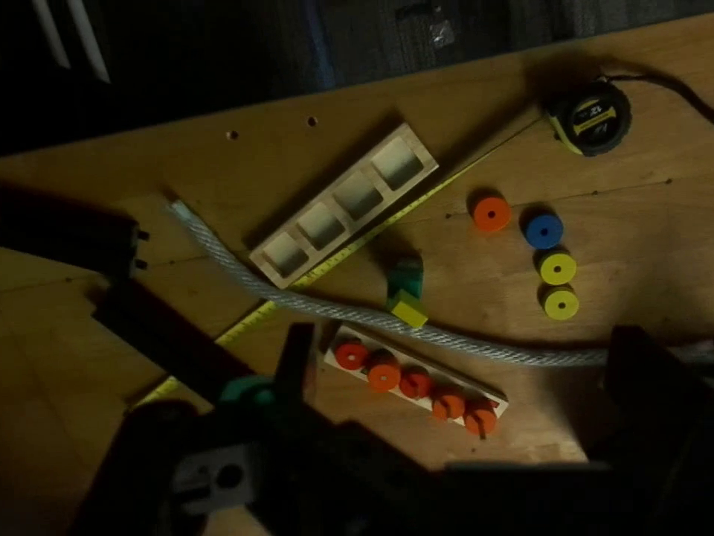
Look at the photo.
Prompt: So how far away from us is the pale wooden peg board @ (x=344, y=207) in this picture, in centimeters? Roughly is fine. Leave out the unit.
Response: 56

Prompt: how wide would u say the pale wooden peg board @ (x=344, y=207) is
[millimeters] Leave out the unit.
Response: 54

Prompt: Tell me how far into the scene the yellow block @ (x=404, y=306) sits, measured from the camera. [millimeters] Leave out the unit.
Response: 523

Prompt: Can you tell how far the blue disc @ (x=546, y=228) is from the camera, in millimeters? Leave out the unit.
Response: 544

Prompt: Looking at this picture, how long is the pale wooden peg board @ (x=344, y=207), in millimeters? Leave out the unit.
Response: 215

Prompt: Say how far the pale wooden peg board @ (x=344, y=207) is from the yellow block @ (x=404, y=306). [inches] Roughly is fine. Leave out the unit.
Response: 5

